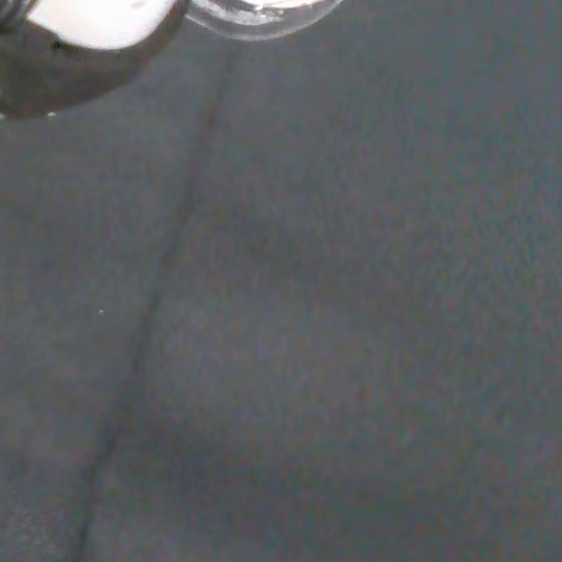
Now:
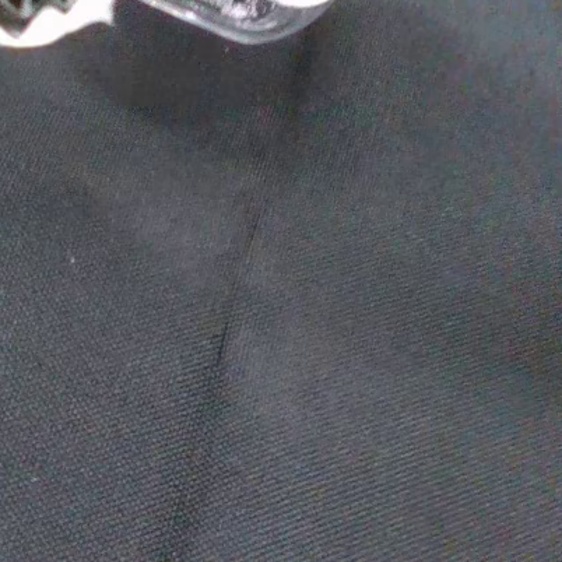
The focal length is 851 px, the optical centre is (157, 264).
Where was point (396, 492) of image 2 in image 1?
out of view
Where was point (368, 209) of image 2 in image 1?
[184, 432]
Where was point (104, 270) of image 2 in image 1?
[2, 476]
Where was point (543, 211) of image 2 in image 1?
[298, 436]
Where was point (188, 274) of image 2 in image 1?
[59, 479]
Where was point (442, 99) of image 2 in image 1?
[238, 353]
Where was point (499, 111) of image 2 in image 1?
[275, 362]
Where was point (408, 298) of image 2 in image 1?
[206, 498]
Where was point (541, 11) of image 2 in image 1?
[308, 290]
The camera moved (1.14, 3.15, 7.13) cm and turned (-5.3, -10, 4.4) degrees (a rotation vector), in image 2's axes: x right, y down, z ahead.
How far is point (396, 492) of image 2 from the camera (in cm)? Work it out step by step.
Match in image 1: out of view, so can't triangulate
Depth ≈ 13.5 cm
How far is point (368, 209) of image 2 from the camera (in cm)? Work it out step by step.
Match in image 1: (184, 432)
Lens distortion: small
Without the rotation = (184, 432) rotated by (5.3, 10, -4.4) degrees = (344, 346)
Shift in y = 346 - 209 = 137 px
Pixels from centre = 346 - 264 = 82 px
Depth = (focal length * move down - pixels from centre * move ahead) / shift = (851 * 3.15 - 82 * 7.13) / 137 = (2680.65 - 584.66) / 137 = 2095.99 / 137 = 15.3 cm
